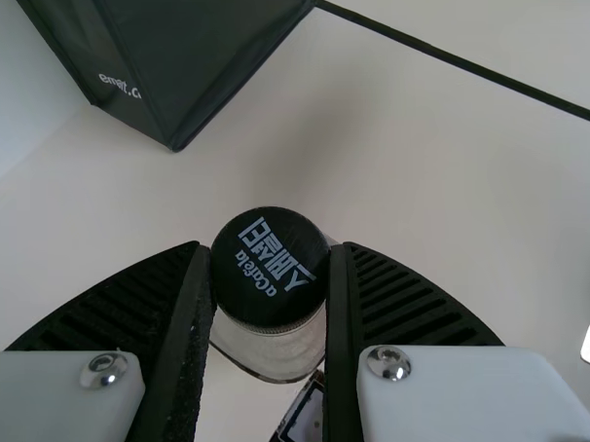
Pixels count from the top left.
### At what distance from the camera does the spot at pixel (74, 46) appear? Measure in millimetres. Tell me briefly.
The spot at pixel (74, 46) sits 338 millimetres from the camera.

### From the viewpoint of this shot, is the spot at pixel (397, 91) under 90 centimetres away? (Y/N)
Y

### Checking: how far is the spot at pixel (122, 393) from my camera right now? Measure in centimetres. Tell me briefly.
Looking through the camera, the spot at pixel (122, 393) is about 6.4 centimetres away.

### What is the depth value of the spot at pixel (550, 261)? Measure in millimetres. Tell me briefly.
The spot at pixel (550, 261) has a depth from the camera of 352 millimetres.

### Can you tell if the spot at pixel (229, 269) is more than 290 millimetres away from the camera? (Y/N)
N

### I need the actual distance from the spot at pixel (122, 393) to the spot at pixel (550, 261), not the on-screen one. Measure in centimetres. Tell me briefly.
From the spot at pixel (122, 393) to the spot at pixel (550, 261) it is 39.5 centimetres.

